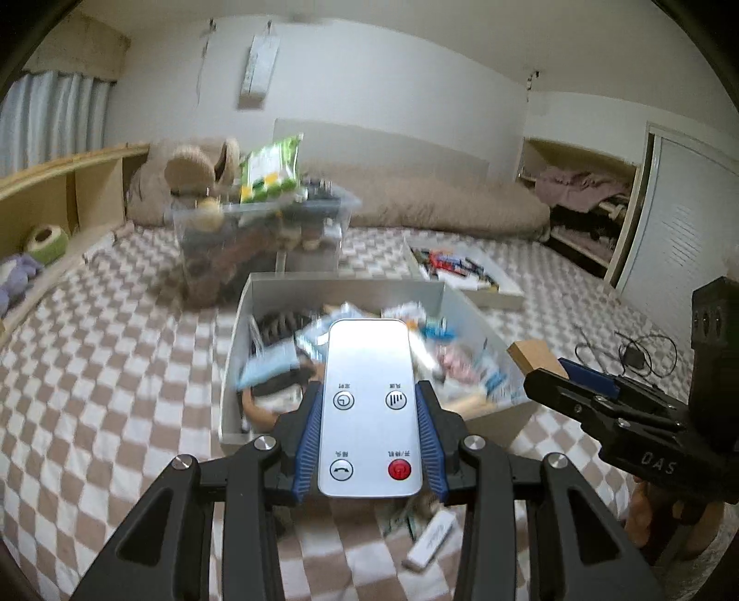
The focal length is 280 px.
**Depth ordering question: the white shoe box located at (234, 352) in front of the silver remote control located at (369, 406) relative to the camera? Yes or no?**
no

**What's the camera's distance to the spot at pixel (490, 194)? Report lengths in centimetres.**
~120 centimetres

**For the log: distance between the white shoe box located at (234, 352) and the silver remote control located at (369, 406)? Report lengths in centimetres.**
~19 centimetres

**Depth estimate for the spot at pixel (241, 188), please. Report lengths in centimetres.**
~43 centimetres

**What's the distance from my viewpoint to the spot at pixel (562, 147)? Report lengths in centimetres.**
~109 centimetres

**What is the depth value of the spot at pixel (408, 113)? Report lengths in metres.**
~1.11 metres

